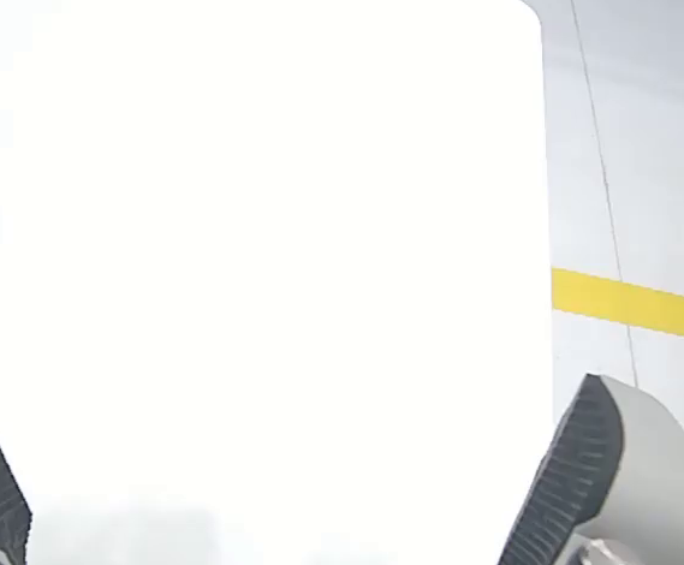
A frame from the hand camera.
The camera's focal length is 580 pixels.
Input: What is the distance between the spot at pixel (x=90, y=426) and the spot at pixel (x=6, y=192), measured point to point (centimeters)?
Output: 12.9 centimeters
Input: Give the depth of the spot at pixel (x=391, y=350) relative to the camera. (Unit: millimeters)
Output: 272 millimeters
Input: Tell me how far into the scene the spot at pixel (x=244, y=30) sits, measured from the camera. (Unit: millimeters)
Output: 377 millimeters
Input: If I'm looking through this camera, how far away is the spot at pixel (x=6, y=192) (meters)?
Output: 0.278 meters
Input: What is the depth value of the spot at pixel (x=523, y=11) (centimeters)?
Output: 45.7 centimeters
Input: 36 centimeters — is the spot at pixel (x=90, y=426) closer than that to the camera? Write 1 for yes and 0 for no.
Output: 1
